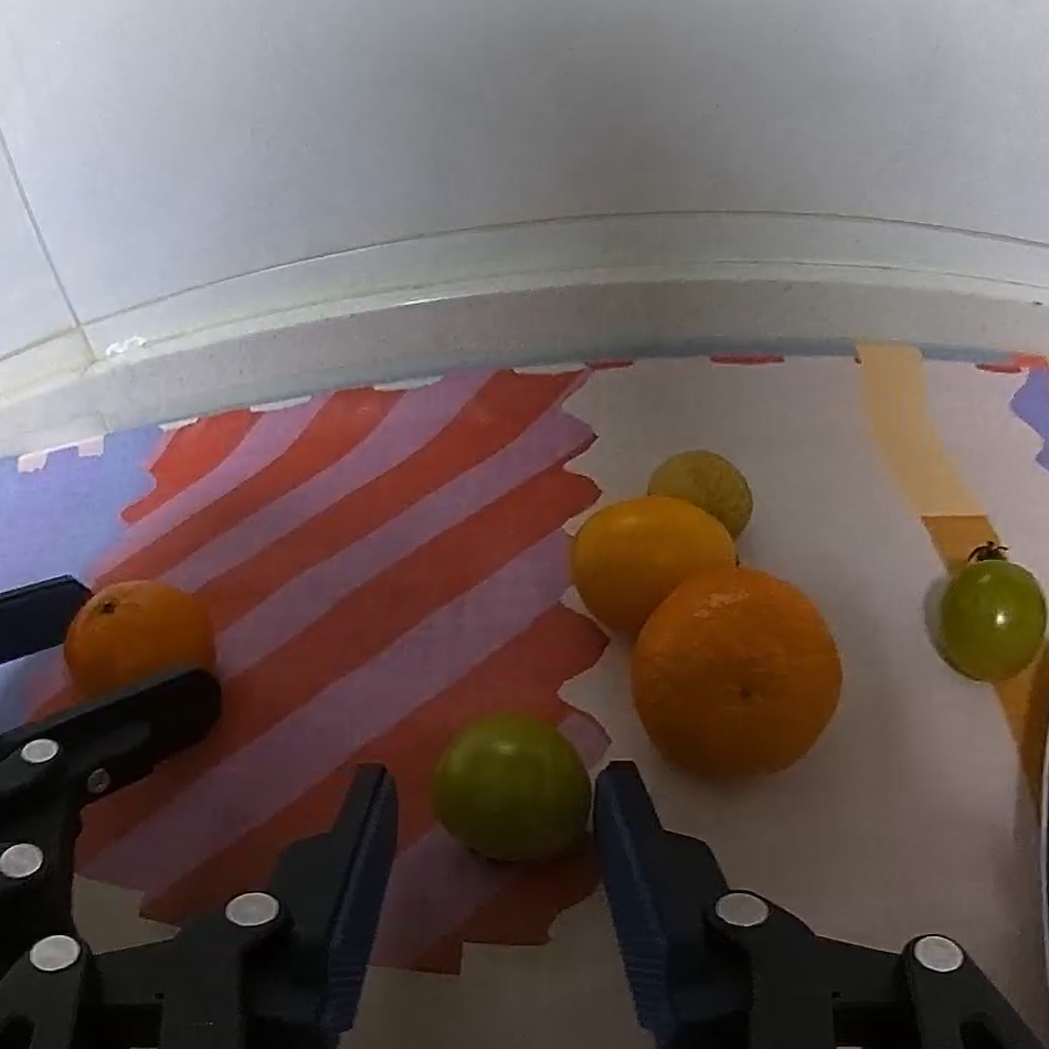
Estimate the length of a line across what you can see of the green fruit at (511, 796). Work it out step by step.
Physical span ~ 2.7 cm
Edges: (511, 714), (511, 860)
Span in the image = 860 - 714 = 146 px
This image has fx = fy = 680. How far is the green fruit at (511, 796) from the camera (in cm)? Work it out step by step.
Distance = focal length * physical span / span in the image = 680 * 2.7 / 146 = 12.6 cm
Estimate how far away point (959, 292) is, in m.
0.182
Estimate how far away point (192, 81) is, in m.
0.166
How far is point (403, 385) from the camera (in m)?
0.237
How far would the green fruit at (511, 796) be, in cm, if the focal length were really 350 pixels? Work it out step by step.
Distance = focal length * physical span / span in the image = 350 * 2.7 / 146 = 6.5 cm
